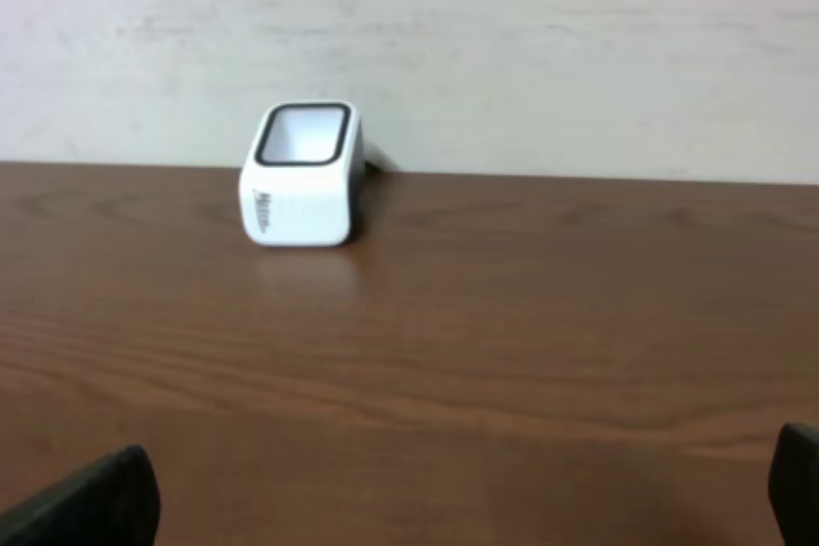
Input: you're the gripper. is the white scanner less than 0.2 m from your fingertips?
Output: no
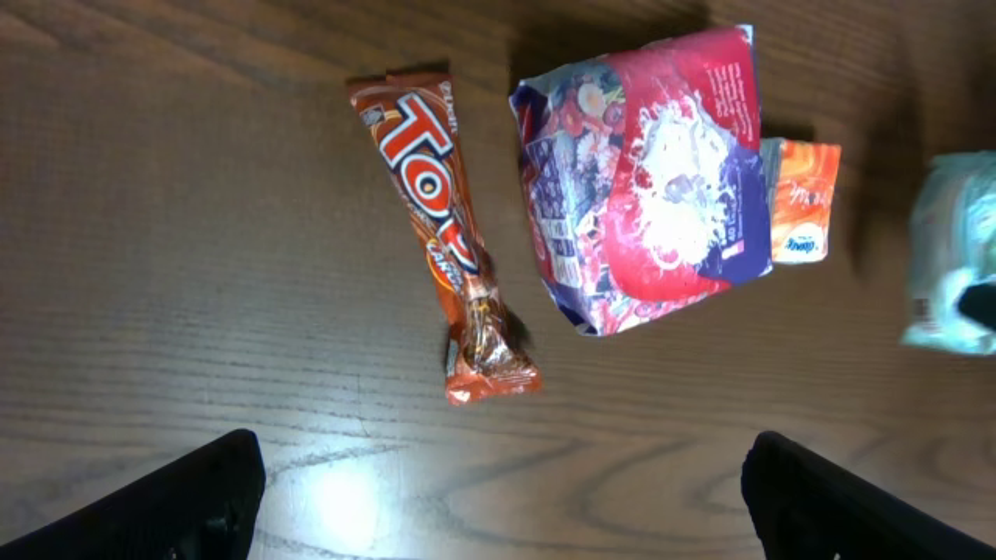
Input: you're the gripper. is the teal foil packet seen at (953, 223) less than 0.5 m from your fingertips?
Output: yes
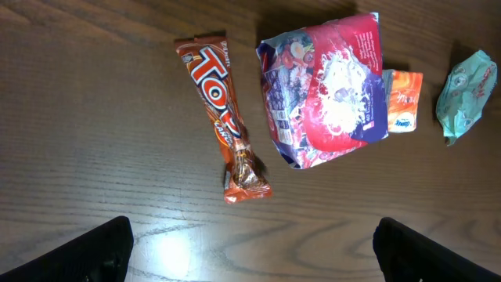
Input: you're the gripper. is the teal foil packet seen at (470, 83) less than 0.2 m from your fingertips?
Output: no
